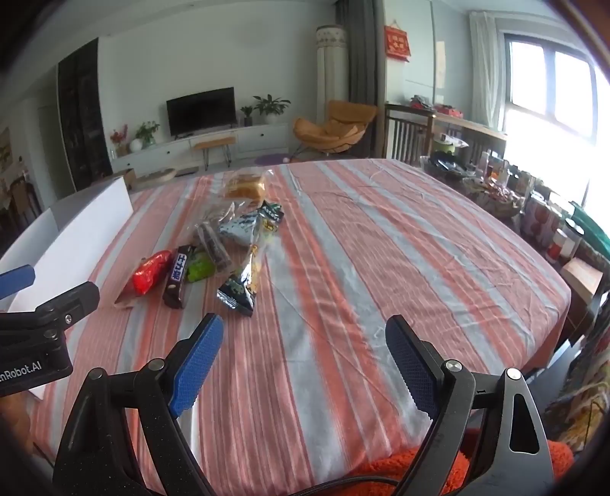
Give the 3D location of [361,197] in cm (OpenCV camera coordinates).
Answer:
(12.5, -11.4, 47.2)

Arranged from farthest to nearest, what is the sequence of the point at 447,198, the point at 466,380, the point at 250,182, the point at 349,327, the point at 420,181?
the point at 420,181, the point at 447,198, the point at 250,182, the point at 349,327, the point at 466,380

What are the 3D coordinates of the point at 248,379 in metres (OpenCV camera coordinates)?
(-0.048, 0.112, 0.181)

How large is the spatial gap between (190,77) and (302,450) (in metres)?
3.305

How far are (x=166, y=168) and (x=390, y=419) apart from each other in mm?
3165

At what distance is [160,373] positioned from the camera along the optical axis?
61 mm

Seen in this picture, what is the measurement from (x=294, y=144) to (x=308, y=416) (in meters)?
2.991

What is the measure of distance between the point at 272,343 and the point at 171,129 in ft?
10.331

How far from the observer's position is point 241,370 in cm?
18.8

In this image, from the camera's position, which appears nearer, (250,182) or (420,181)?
(250,182)

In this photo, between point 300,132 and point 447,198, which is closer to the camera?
point 447,198

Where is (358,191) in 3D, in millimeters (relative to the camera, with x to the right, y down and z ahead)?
(126, -135, 503)

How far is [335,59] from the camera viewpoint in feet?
6.655

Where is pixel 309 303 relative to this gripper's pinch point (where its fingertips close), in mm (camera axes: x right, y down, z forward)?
(7, 20, 123)

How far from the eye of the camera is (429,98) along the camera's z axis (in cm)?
207.8

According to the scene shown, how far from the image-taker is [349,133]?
1807 mm

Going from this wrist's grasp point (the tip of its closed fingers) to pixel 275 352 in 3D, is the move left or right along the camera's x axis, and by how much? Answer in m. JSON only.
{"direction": "left", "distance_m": 0.026}

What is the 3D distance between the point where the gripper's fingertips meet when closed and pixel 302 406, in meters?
0.094

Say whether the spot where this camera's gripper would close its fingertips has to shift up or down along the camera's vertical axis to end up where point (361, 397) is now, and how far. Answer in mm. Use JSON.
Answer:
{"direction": "down", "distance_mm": 85}

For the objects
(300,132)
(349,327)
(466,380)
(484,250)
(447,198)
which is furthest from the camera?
(300,132)

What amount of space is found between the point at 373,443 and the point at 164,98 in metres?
3.388

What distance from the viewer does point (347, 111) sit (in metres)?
2.200

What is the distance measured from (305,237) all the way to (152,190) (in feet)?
1.758

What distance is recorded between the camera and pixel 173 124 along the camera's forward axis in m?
2.328

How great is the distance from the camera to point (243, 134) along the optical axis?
99.33 inches

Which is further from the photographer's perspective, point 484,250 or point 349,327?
point 484,250

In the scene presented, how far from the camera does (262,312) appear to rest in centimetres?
24.3
